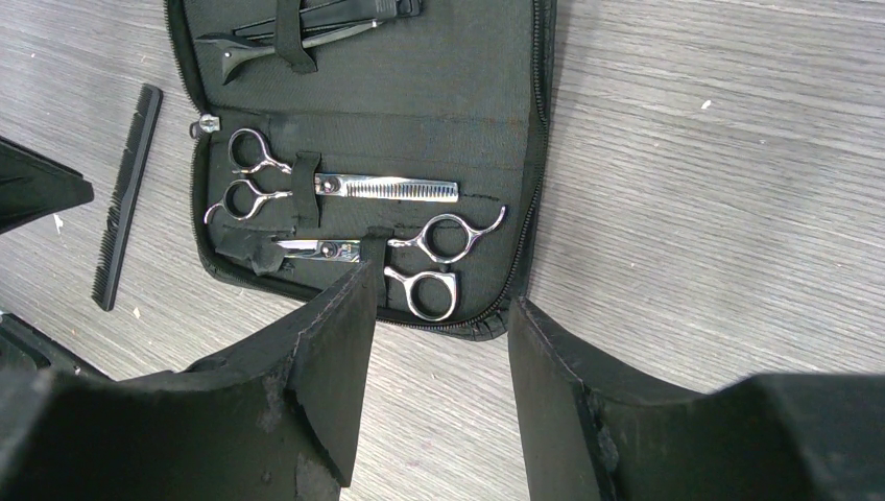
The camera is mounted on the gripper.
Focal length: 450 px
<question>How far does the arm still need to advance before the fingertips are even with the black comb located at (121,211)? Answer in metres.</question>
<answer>0.144</answer>
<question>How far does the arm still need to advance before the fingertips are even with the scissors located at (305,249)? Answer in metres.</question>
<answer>0.082</answer>
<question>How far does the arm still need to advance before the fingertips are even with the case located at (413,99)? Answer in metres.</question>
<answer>0.118</answer>
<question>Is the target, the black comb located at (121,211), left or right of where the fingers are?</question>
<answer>left</answer>
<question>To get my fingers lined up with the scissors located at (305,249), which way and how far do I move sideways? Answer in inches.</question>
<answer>3.0 left</answer>
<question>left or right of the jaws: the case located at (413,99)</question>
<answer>left</answer>
